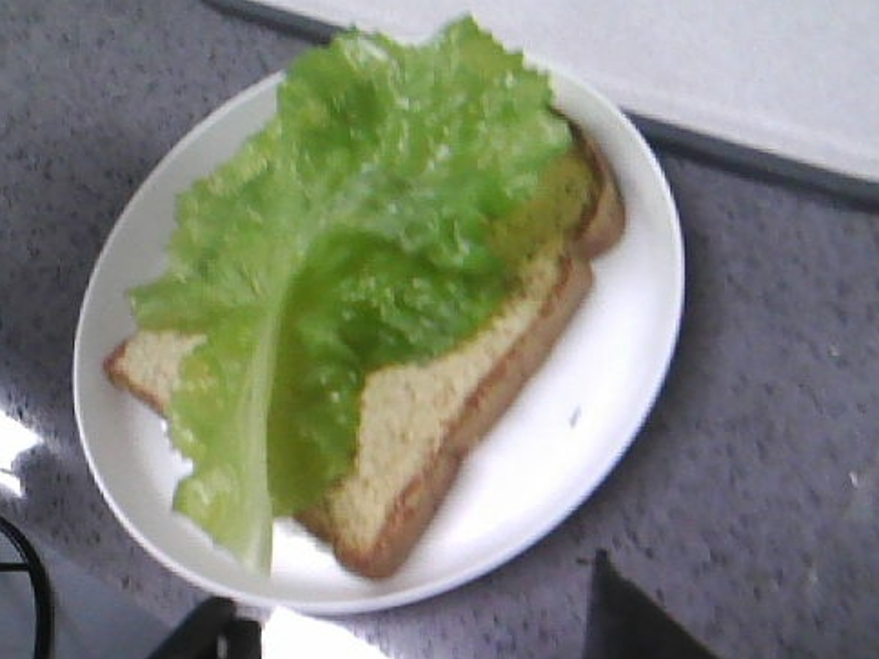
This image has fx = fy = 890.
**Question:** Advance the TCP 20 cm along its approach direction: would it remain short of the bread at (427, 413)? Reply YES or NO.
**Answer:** NO

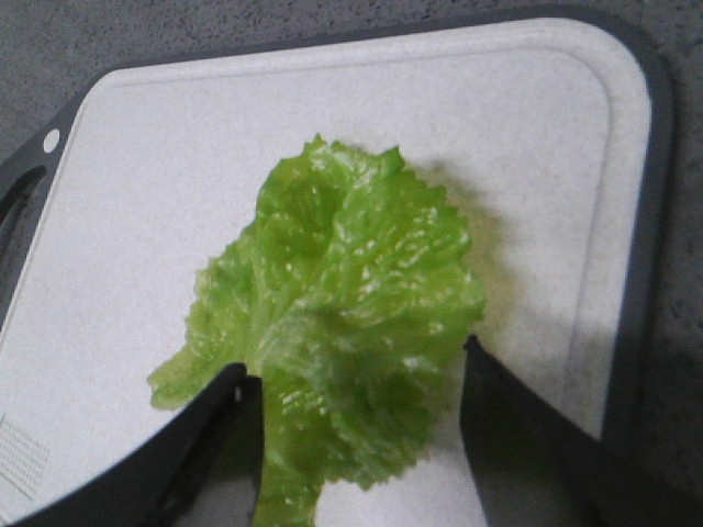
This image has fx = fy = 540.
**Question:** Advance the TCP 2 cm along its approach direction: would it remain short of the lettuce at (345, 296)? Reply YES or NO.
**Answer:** YES

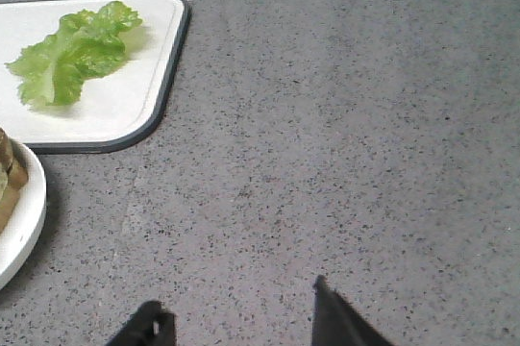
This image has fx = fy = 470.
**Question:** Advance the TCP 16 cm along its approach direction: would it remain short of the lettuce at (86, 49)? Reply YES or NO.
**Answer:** YES

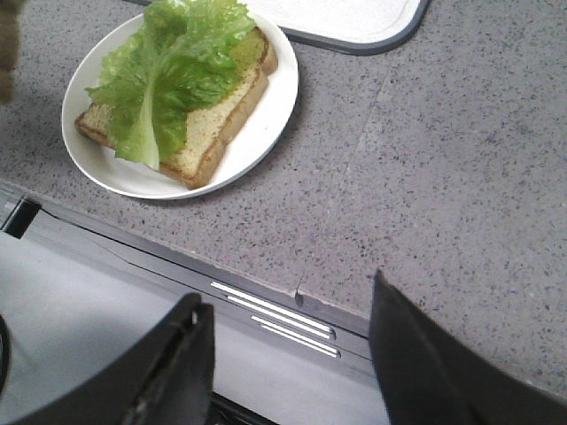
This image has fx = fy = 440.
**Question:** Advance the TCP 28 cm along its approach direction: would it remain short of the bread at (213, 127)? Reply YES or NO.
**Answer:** NO

